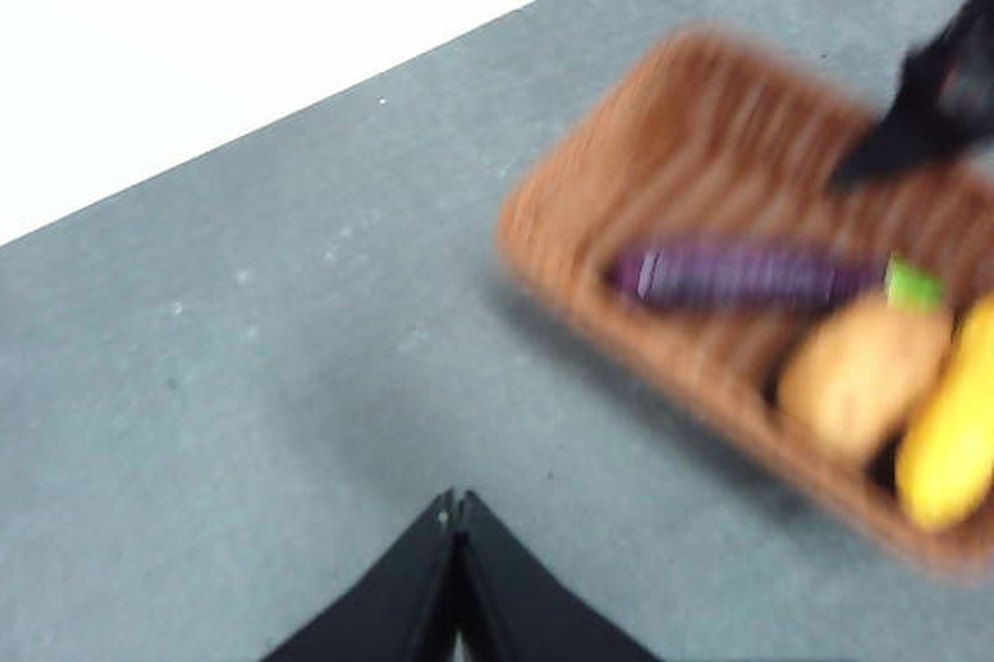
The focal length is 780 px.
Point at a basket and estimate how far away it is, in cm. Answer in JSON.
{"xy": [716, 141], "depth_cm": 56.7}
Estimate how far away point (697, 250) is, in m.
0.497
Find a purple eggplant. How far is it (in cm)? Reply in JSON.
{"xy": [678, 272], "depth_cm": 49.4}
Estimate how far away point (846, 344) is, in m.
0.421
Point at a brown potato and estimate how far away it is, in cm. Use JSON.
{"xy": [865, 367], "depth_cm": 41.2}
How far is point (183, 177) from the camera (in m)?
0.804
